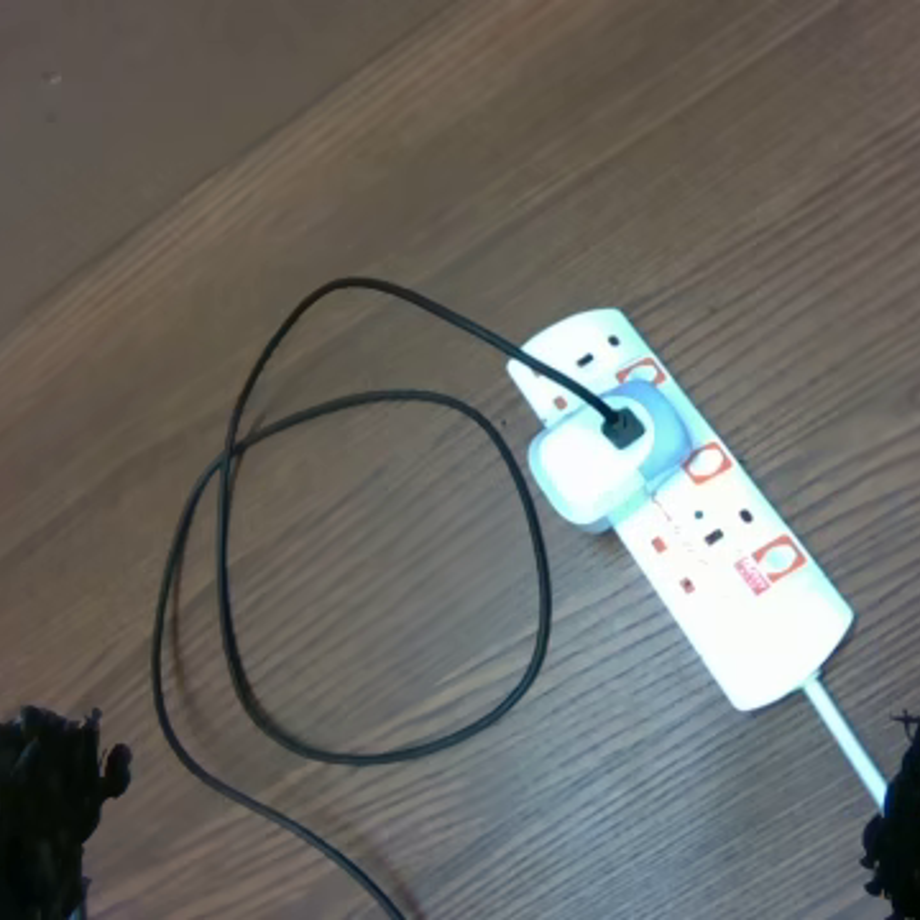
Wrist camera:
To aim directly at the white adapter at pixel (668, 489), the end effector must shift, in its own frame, down.
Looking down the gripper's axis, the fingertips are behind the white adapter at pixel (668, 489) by 0.270 m.
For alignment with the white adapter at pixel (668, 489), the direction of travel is right.
